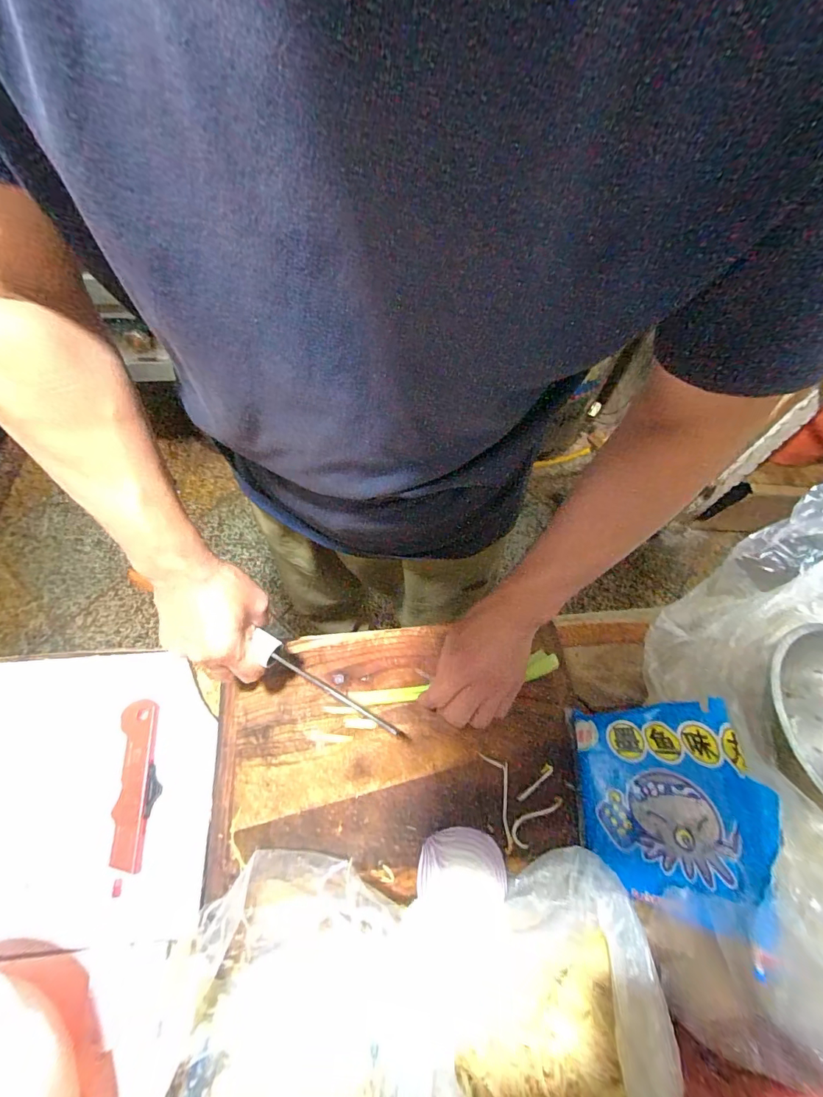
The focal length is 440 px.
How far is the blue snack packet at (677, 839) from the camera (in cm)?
37.7
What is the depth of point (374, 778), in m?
0.465
